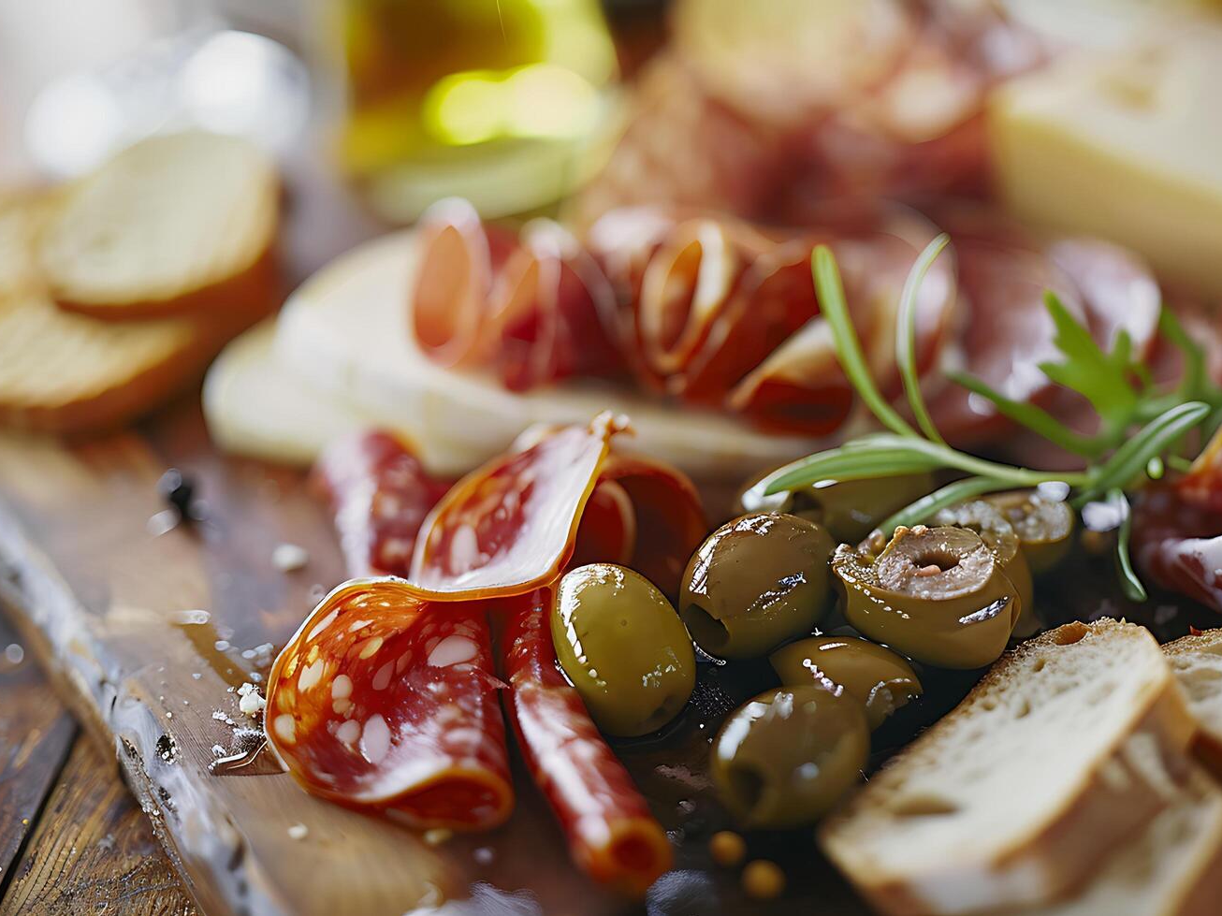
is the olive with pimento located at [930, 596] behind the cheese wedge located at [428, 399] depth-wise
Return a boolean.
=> false
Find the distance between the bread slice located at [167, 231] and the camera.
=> 33.8 cm
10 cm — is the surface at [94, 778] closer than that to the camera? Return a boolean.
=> false
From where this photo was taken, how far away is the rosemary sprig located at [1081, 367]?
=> 25.3 cm
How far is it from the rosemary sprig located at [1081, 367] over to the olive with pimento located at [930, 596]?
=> 5.5 cm
